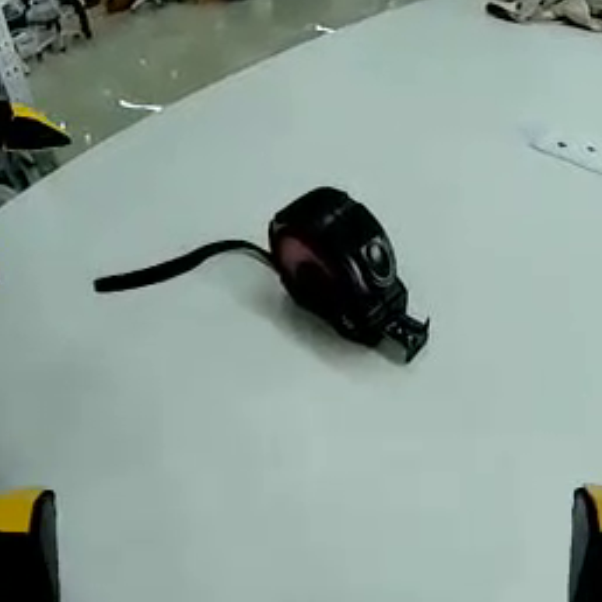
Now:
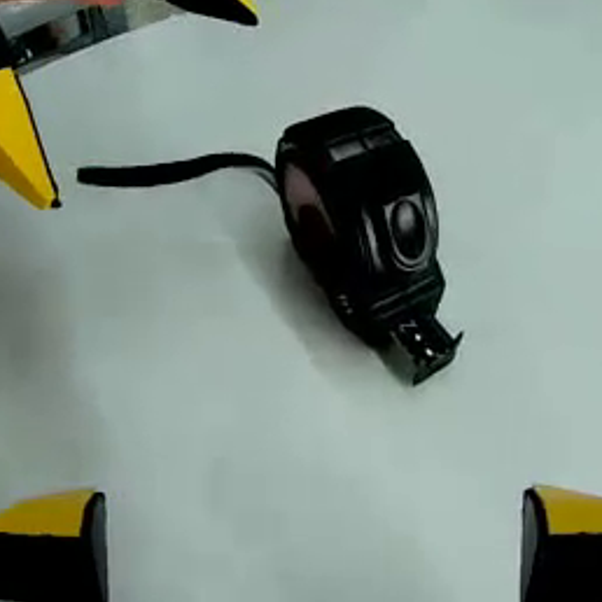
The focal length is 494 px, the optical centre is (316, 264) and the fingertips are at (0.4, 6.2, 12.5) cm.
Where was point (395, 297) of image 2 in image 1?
[379, 306]
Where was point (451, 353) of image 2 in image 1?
[425, 334]
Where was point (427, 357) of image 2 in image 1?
[411, 341]
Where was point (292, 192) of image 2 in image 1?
[289, 256]
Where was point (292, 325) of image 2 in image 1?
[307, 347]
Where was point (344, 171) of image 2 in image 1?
[329, 233]
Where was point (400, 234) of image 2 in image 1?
[374, 264]
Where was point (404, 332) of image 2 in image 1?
[390, 329]
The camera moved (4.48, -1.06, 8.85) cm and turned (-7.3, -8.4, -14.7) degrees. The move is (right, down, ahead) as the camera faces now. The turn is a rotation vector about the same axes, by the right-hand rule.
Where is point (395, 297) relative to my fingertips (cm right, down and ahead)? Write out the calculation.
In image 1: (379, 306)
Lens distortion: small
Corrected for the turn = (379, 306) rotated by (7.3, 8.4, 14.7) degrees = (448, 268)
Disparity in x = 448 - 395 = 53 px
Pixels from centre = 448 - 316 = 132 px
Depth = (focal length * move right - pixels from centre * move ahead) / disparity = (494 * 4.48 - 132 * 8.85) / 53 = (2213.12 - 1168.2) / 53 = 1044.92 / 53 = 19.7 cm
Right of the camera = (x - centre x) * depth / focal length = (395 - 316) * 19.7 / 494 = 3.2 cm
Down from the camera = (y - centre y) * depth / focal length = (297 - 264) * 19.7 / 494 = 1.3 cm
From the fingertips = (right, down, depth) - fingertips = (3.2, 1.3, 19.7) - (0.4, 6.2, 12.5) = (2.8, -4.9, 7.2) cm
Would closing now pinch that exact spot? no
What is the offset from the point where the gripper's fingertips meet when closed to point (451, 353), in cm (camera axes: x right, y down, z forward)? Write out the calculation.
In image 1: (425, 334)
Lens distortion: small
Corrected for the turn = (425, 334) rotated by (7.3, 8.4, 14.7) degrees = (487, 308)
Disparity in y = 308 - 353 = -45 px
Pixels from centre = 308 - 264 = 44 px
Depth = (focal length * move down - pixels from centre * move ahead) / disparity = (494 * (-1.06) - 44 * 8.85) / (-45) = (-523.64 - 389.4) / (-45) = -913.04 / (-45) = 20.3 cm
Right of the camera: about 5.7 cm
Down from the camera: about 3.8 cm
From the fingertips = (right, down, depth) - fingertips = (5.7, 3.8, 20.3) - (0.4, 6.2, 12.5) = (5.3, -2.4, 7.8) cm
Would closing now pinch that exact spot? no
